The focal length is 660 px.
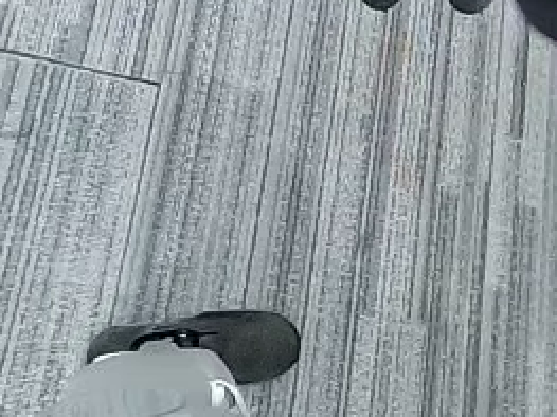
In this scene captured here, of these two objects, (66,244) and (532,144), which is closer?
(66,244)

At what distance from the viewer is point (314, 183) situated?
689 millimetres

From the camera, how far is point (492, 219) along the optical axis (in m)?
0.728

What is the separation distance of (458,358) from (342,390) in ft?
0.433

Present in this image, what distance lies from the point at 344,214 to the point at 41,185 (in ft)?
0.967

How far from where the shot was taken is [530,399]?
712 mm

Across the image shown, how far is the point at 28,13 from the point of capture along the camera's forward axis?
2.141 feet

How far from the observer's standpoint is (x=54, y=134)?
2.119 ft

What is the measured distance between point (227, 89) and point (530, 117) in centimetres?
35.7

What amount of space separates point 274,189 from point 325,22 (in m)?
0.196

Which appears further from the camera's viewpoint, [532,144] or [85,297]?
[532,144]

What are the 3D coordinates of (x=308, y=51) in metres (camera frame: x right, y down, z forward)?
(0.032, -0.170, 0.705)

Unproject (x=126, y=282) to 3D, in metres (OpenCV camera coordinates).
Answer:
(-0.141, 0.068, 0.642)

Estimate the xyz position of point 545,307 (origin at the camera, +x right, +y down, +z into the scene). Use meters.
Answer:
(0.299, 0.112, 0.729)

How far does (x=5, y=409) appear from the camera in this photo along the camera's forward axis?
24.09 inches

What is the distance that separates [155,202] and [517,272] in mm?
400

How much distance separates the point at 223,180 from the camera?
67.1 cm

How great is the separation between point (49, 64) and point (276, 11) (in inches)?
9.24

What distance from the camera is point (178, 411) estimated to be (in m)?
0.311

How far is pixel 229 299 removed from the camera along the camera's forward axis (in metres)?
0.658
